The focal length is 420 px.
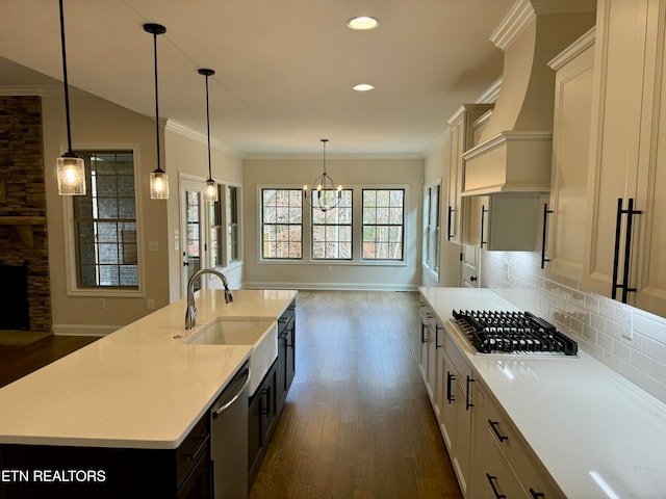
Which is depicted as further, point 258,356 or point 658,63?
point 258,356

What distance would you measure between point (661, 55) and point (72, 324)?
6129 mm

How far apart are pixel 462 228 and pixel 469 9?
1694mm

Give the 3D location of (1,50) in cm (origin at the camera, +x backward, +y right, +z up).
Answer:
(-290, -229, 138)

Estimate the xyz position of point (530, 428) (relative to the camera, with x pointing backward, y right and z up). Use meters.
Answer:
(-1.41, 0.66, -0.60)

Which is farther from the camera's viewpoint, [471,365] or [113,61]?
[113,61]

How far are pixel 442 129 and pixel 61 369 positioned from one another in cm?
520

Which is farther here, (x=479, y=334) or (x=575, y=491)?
(x=479, y=334)

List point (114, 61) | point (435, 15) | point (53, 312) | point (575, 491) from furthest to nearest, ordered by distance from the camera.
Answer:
point (53, 312), point (114, 61), point (435, 15), point (575, 491)

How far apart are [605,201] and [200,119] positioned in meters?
4.72

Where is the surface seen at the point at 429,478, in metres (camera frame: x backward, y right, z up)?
(-2.57, 0.59, -1.41)

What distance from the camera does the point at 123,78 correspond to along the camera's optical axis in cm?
355

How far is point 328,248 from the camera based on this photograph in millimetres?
8656

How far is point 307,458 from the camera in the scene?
109 inches

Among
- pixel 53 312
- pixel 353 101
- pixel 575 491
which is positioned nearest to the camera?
pixel 575 491

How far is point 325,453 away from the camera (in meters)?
2.85

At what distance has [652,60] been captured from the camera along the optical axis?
1198 millimetres

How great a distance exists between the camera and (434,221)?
7.22 m

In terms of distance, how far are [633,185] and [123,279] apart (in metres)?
5.47

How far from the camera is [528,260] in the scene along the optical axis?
298 cm

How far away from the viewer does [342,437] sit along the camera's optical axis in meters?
3.04

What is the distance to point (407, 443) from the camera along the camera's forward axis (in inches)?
117

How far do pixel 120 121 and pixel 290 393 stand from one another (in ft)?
12.6
